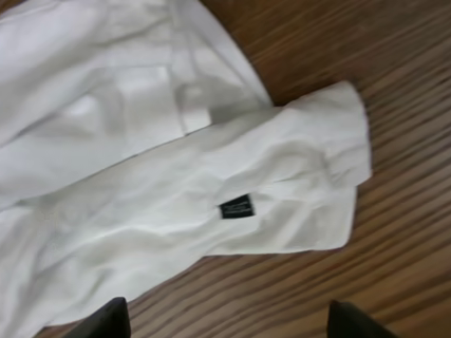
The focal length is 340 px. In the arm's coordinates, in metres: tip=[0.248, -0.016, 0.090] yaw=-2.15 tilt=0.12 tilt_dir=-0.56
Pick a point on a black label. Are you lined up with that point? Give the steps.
Black label: at (236, 209)
Where the gripper would land: (237, 212)
Error right in the picture ≈ -0.001 m
Error up in the picture ≈ 0.002 m
Picture right, in the arm's axes = (cos(yaw), sin(yaw)) = (cos(-2.15), sin(-2.15)) = (-0.547, -0.837)
Picture up, in the arm's axes = (-sin(yaw), cos(yaw)) = (0.837, -0.547)
Move = error right · picture right + error up · picture up = -0.001 · (-0.547, -0.837) + 0.002 · (0.837, -0.547) = (0.002, 0.000) m
Target = tip + move = (0.248, -0.016) + (0.002, 0.000) = (0.250, -0.016) m
Length of the move = √(0.002² + 0.000²) = 0.002 m
Lined up (within 0.02 m)? 0.002 < 0.02, so yes
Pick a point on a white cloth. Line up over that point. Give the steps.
White cloth: at (67, 185)
Where the gripper would land: (237, 212)
Error right in the picture ≈ -0.086 m
Error up in the picture ≈ 0.012 m
Picture right, in the arm's axes = (cos(yaw), sin(yaw)) = (cos(-2.15), sin(-2.15)) = (-0.547, -0.837)
Picture up, in the arm's axes = (-sin(yaw), cos(yaw)) = (0.837, -0.547)
Move = error right · picture right + error up · picture up = -0.086 · (-0.547, -0.837) + 0.012 · (0.837, -0.547) = (0.057, 0.065) m
Target = tip + move = (0.248, -0.016) + (0.057, 0.065) = (0.305, 0.049) m
Length of the move = √(0.057² + 0.065²) = 0.086 m
Lined up before the move (within 0.02 m)? 0.086 ≥ 0.02, so no
